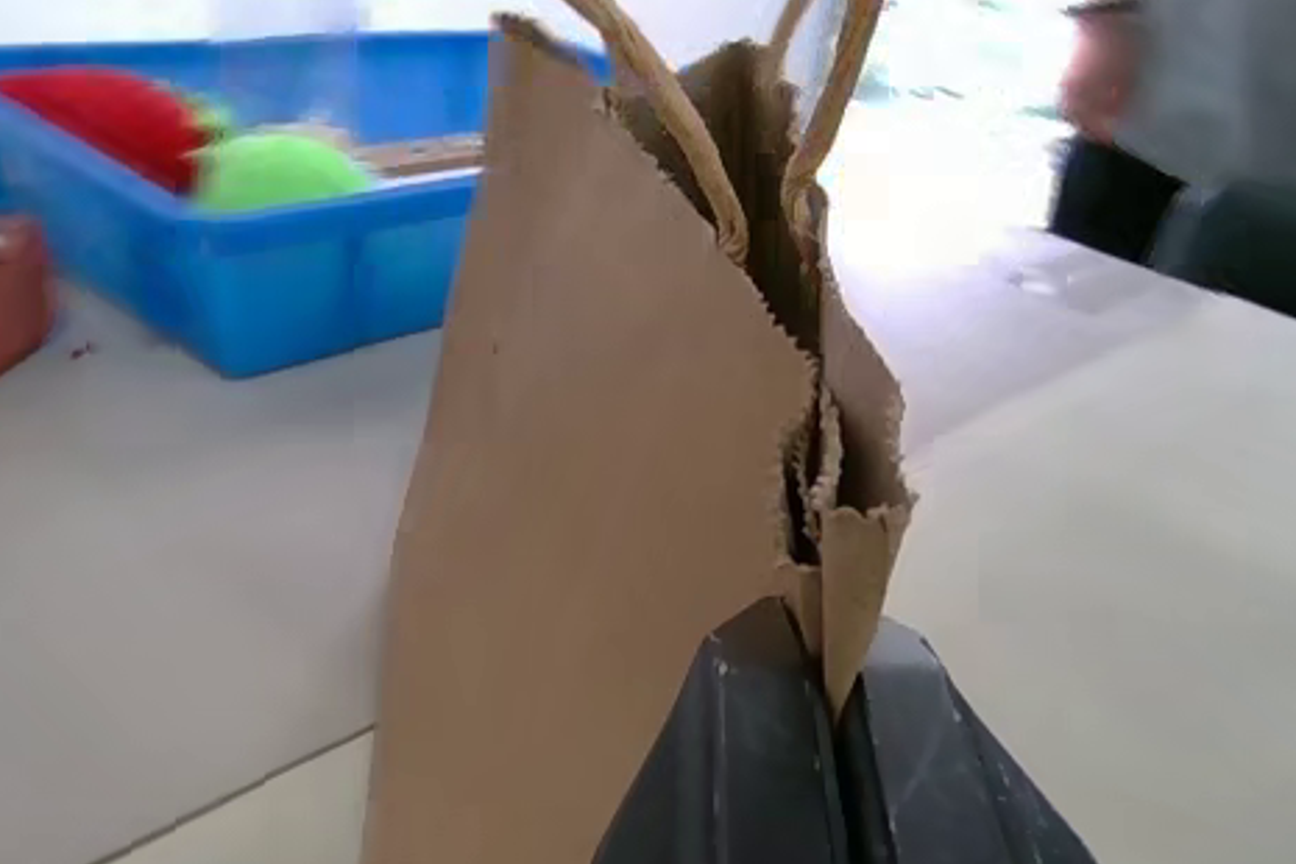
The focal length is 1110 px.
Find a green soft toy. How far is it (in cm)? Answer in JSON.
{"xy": [255, 171], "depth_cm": 39.9}
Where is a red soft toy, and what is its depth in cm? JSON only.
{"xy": [132, 118], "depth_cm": 43.8}
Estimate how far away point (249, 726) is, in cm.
24.4
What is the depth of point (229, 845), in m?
0.216
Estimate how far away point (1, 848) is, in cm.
20.9
